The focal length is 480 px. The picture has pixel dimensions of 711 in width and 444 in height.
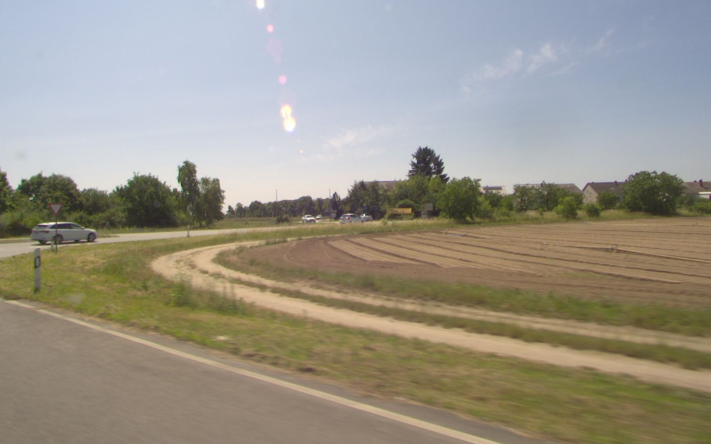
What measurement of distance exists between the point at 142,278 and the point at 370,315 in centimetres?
750

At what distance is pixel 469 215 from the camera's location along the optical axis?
72.3 metres

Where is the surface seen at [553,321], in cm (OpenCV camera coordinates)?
(354, 172, 894)

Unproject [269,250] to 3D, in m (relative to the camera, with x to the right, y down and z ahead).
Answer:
(-4.75, 1.52, 25.92)

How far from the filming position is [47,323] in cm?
724

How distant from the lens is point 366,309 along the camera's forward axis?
9703 millimetres

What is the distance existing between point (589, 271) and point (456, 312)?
8770 mm

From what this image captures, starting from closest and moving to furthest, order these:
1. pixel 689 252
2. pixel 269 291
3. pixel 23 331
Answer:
1. pixel 23 331
2. pixel 269 291
3. pixel 689 252

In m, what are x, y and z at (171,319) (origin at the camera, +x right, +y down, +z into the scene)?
(-3.08, 1.57, 7.81)

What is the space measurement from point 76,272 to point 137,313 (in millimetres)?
9960

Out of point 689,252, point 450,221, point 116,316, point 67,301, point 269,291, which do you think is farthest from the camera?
point 450,221

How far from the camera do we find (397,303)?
366 inches

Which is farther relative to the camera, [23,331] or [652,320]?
[652,320]

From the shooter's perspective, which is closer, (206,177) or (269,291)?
(269,291)

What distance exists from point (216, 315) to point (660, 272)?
13.7 metres

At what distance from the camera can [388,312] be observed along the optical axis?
9.33 m

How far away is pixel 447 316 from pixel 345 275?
581cm

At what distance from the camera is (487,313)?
9.57m

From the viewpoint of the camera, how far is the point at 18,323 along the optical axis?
7.20 metres

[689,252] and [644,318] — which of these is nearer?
[644,318]

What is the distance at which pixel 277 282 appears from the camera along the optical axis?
46.9 ft

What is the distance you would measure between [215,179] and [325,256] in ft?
181

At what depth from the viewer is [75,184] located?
75861 millimetres
